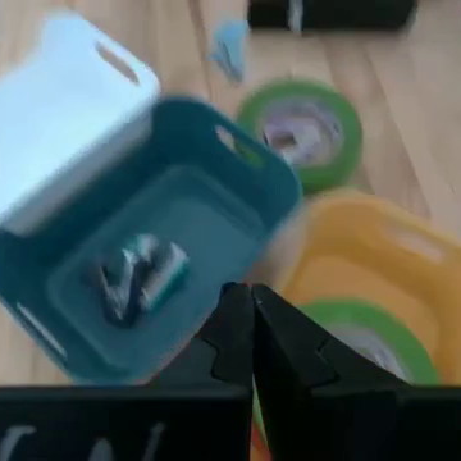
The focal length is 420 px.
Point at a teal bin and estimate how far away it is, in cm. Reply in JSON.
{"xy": [195, 194], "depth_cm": 37.7}
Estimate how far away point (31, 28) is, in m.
0.475
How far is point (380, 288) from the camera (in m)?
0.341
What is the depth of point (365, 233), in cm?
31.4
